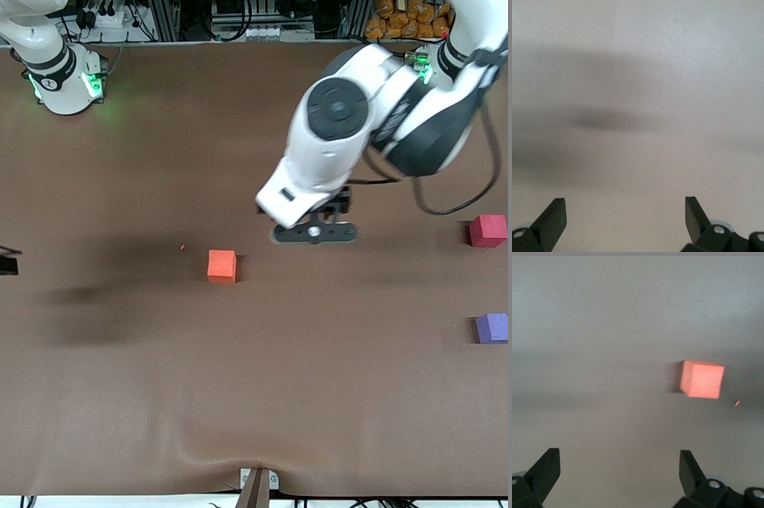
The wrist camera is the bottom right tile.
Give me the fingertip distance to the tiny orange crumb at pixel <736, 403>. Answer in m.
Approximately 0.374 meters.
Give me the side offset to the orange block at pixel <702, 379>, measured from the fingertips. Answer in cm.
Estimate: 13.9 centimeters right.
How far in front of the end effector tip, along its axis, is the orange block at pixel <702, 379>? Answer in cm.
21.5 centimeters forward.
